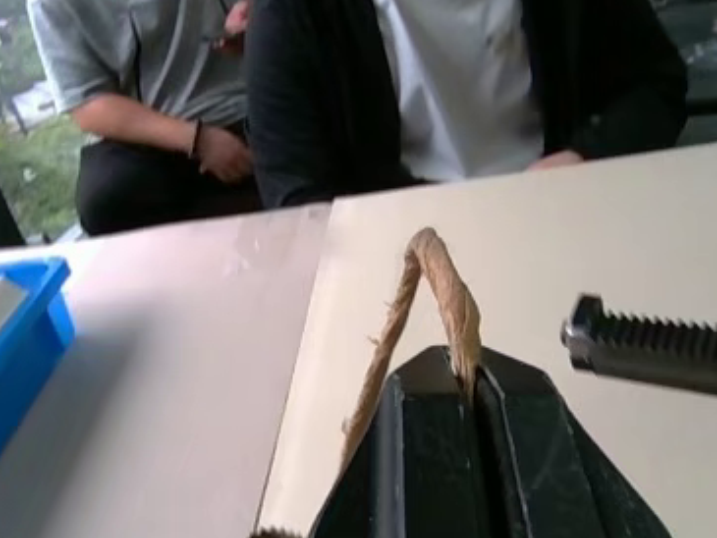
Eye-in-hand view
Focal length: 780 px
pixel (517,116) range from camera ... 916 mm
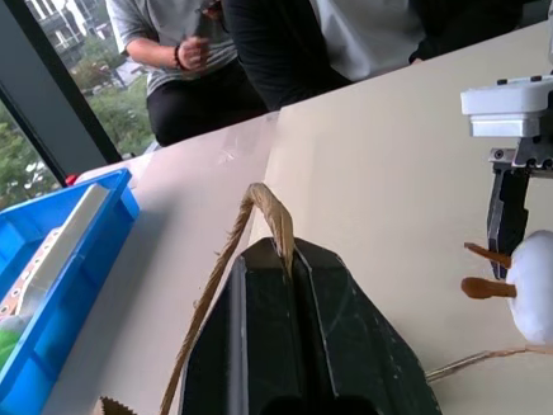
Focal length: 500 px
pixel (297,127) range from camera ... 725 mm
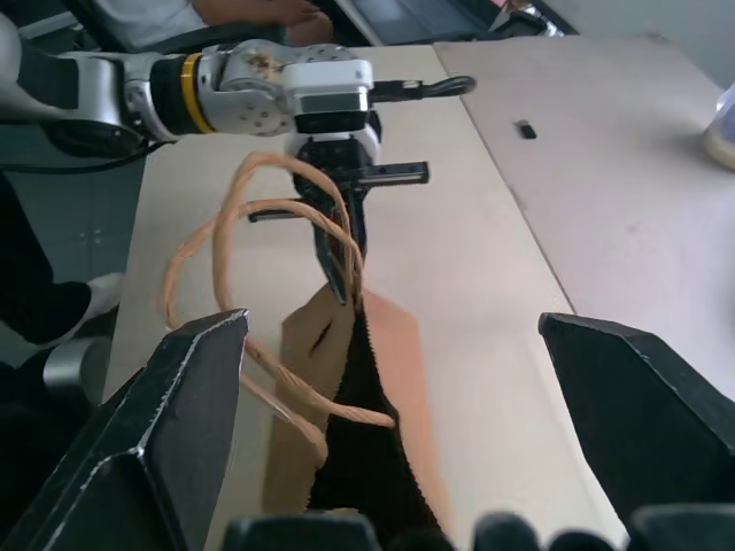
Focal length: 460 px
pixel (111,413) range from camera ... 63 mm
